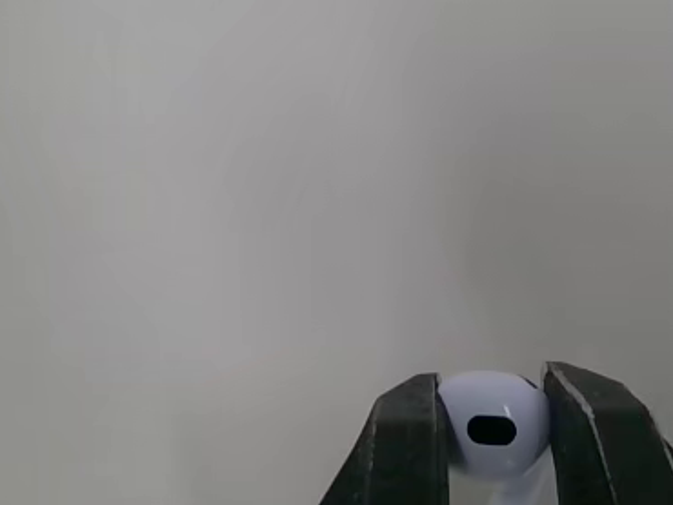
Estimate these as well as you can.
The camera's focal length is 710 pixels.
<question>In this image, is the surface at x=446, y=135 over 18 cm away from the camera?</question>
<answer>No</answer>
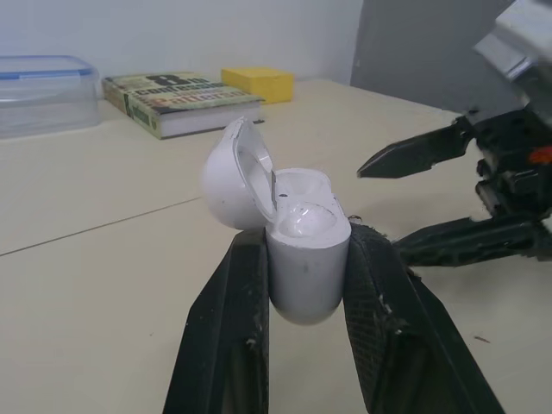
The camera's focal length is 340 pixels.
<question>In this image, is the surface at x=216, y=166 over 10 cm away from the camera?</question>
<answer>No</answer>
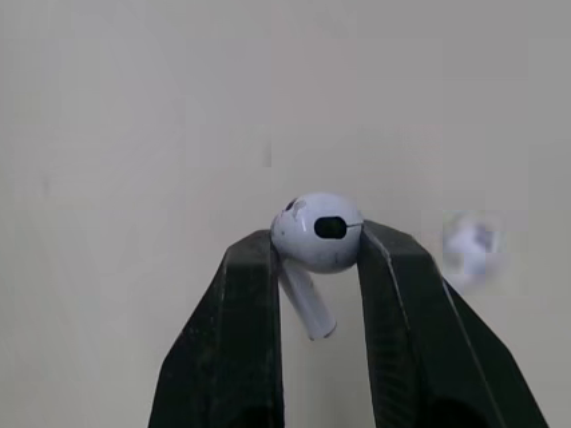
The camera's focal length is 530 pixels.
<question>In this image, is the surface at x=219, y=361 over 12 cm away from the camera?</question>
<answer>No</answer>
